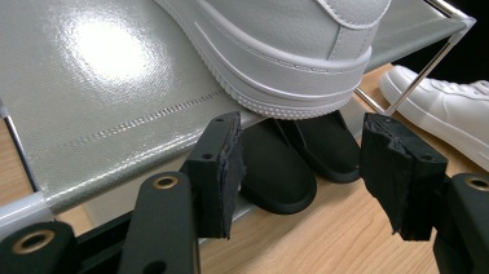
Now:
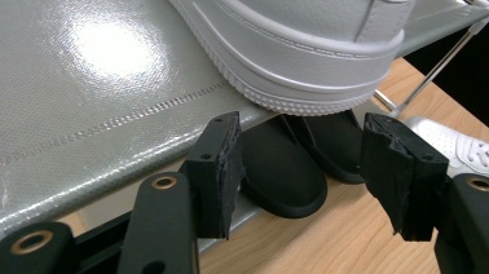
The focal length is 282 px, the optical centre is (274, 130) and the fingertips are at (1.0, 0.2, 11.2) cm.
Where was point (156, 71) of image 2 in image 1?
[162, 80]
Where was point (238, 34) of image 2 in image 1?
[233, 50]
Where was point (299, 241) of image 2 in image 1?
[290, 237]
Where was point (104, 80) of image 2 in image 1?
[119, 88]
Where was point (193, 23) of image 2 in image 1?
[195, 38]
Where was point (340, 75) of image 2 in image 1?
[317, 86]
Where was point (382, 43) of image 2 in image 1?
[350, 60]
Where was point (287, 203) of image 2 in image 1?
[279, 200]
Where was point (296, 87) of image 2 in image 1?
[281, 95]
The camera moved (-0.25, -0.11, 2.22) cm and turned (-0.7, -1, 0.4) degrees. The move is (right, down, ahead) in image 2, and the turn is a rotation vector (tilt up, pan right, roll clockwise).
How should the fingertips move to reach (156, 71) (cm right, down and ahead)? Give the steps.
In image 1: (162, 80)
Lens distortion: small
Corrected for the turn = (162, 80) rotated by (0.7, 1, -0.4) degrees = (167, 78)
Parallax in x = 167 - 156 = 11 px
Pixels from centre = 167 - 274 = -107 px
Depth = (focal length * move right - pixels from centre * move ahead) / parallax = (282 * (-0.25) - (-107) * 2.22) / 11 = (-70.5 - (-237.54)) / 11 = 167.04 / 11 = 15.2 cm
Right of the camera = (x - centre x) * depth / focal length = (156 - 274) * 15.2 / 282 = -6.4 cm
Down from the camera = (y - centre y) * depth / focal length = (71 - 130) * 15.2 / 282 = -3.2 cm
From the fingertips = (right, down, depth) - fingertips = (-6.4, -3.2, 15.2) - (1.0, 0.2, 11.2) = (-7.4, -3.4, 4.0) cm
Is that point where the fingertips would close? no
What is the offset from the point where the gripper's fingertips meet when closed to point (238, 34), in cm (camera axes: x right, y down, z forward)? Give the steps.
In image 1: (233, 50)
Lens distortion: small
Corrected for the turn = (233, 50) rotated by (0.7, 1, -0.4) degrees = (237, 47)
Parallax in y = 47 - 34 = 13 px
Pixels from centre = 47 - 130 = -83 px
Depth = (focal length * move down - pixels from centre * move ahead) / parallax = (282 * (-0.11) - (-83) * 2.22) / 13 = (-31.02 - (-184.26)) / 13 = 153.24 / 13 = 11.8 cm
Right of the camera = (x - centre x) * depth / focal length = (238 - 274) * 11.8 / 282 = -1.5 cm
Down from the camera = (y - centre y) * depth / focal length = (34 - 130) * 11.8 / 282 = -4.0 cm
From the fingertips = (right, down, depth) - fingertips = (-1.5, -4.0, 11.8) - (1.0, 0.2, 11.2) = (-2.5, -4.2, 0.6) cm
Is that point where the fingertips would close? no
